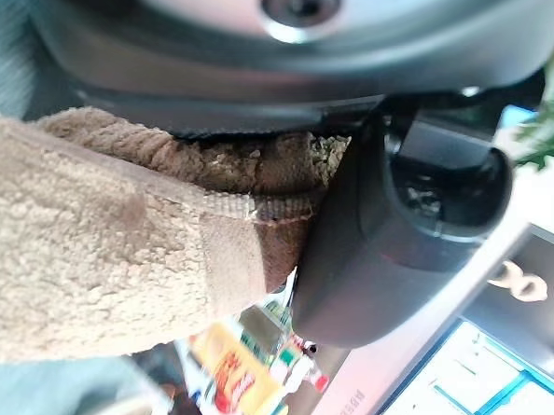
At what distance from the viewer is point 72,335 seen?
78mm

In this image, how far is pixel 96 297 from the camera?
7.6cm

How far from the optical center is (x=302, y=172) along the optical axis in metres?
0.075

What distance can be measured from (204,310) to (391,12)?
7.8cm

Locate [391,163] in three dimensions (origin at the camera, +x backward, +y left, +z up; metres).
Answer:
(-0.057, -0.024, 0.009)

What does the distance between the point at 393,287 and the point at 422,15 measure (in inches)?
2.16

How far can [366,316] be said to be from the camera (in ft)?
0.254

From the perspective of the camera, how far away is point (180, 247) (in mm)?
74

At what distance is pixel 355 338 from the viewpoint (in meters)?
0.087

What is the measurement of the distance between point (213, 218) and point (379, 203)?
41mm

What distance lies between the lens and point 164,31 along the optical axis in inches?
1.87

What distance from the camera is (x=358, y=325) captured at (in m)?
0.081

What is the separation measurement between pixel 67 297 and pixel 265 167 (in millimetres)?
63

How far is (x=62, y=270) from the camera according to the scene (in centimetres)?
7.7

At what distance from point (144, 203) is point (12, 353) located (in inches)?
2.19

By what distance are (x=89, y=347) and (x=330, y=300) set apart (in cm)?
6.9

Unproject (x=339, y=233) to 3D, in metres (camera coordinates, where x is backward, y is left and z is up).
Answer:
(-0.069, -0.016, -0.007)

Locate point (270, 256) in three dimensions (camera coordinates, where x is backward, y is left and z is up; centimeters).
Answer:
(-8.0, 0.2, -1.4)
